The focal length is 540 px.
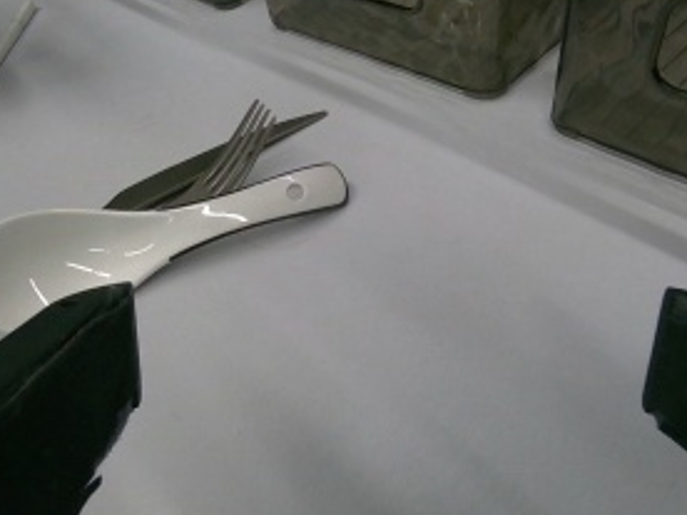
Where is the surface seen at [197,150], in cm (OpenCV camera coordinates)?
(-6.6, -4.8, 24.2)

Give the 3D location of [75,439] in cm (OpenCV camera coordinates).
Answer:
(-3.4, 2.3, 6.8)

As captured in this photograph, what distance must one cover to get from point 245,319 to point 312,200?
54 mm

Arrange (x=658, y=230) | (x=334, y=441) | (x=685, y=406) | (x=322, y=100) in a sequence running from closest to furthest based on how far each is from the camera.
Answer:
1. (x=685, y=406)
2. (x=334, y=441)
3. (x=658, y=230)
4. (x=322, y=100)

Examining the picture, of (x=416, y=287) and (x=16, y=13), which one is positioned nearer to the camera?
(x=416, y=287)

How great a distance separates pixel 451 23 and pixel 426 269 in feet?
0.36

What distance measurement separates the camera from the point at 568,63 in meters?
0.19

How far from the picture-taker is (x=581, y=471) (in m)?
0.13

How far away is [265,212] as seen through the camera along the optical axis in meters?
0.20

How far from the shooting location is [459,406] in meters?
0.15

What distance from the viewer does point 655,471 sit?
0.419ft

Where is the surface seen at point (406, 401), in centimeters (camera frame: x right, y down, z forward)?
(1.7, 4.0, 15.0)

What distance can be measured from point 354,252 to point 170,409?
0.256ft

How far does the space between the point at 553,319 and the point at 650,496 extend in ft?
0.17

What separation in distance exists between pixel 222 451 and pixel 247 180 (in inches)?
4.50

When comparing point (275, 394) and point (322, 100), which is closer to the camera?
point (275, 394)

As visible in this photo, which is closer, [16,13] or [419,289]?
[419,289]

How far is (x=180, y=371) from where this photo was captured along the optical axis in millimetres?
169

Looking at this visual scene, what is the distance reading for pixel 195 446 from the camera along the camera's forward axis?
15.2cm

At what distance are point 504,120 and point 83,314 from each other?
18.7cm

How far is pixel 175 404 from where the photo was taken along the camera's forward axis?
6.39 inches

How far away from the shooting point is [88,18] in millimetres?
362

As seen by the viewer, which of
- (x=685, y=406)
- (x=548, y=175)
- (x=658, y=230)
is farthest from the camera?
(x=548, y=175)
